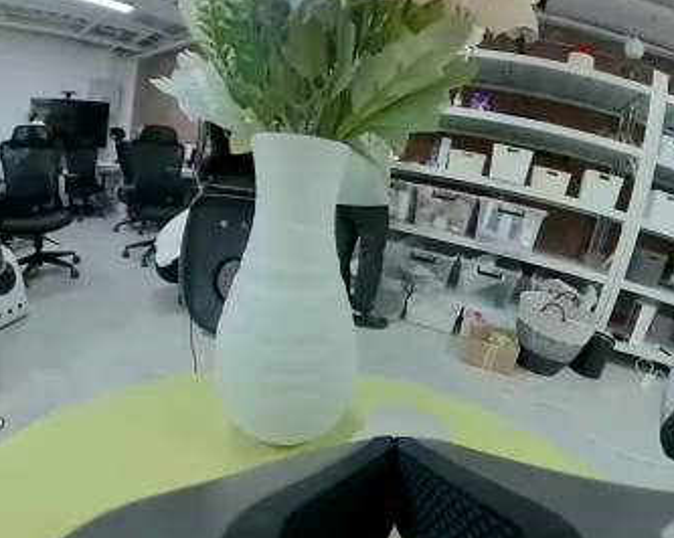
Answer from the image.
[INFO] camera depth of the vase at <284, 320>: 17 cm.
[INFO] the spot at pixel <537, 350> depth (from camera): 139 cm.
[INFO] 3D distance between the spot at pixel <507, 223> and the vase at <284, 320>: 191 cm.
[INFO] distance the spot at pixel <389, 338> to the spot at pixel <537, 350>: 84 cm.
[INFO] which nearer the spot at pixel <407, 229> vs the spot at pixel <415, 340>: The spot at pixel <415, 340>.
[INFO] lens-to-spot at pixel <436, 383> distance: 136 cm.
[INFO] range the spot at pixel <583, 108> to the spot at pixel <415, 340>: 221 cm.
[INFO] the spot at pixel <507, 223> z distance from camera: 171 cm.
